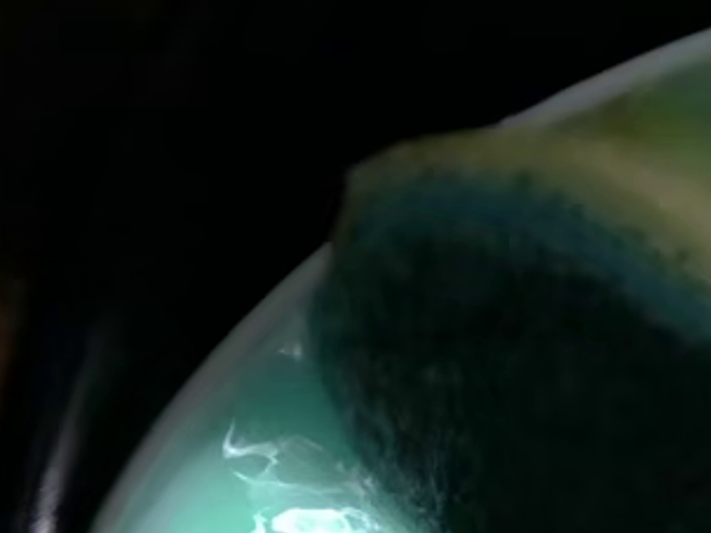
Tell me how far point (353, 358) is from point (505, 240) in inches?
0.82

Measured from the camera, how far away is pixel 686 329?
6.6cm

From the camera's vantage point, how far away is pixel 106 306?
0.082 metres

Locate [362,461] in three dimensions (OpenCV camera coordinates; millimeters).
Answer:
(1, 22, 86)

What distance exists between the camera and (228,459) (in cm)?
8.8

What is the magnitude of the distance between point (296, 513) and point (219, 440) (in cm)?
1.3

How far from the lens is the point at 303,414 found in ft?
0.278

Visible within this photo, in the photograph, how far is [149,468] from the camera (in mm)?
88

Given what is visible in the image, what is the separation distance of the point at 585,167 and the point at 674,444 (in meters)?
0.027

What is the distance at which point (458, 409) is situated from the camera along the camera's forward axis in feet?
0.247

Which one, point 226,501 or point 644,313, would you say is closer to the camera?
point 644,313

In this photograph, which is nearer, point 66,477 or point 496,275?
point 496,275

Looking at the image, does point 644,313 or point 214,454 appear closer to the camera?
point 644,313

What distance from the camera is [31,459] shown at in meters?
0.090

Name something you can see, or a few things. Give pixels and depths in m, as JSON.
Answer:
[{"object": "green-and-yellow sponge", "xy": [651, 421], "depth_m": 0.068}]

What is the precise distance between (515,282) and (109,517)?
5.5 centimetres

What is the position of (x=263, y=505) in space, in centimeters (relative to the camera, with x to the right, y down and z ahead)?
(-1.0, 2.8, 9.1)

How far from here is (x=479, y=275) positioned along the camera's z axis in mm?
72
